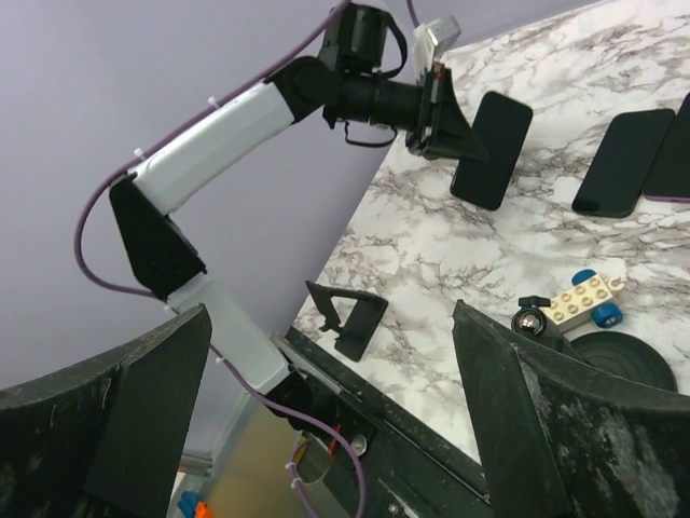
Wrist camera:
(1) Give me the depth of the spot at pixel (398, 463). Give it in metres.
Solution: 0.546 m
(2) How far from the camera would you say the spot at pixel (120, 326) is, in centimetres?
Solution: 74.9 cm
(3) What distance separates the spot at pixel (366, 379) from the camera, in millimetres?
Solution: 658 mm
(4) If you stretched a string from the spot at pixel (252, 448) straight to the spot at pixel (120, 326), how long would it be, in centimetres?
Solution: 32.7 cm
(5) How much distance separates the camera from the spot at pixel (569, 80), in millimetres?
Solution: 643 mm
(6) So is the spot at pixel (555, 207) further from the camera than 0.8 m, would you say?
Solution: No
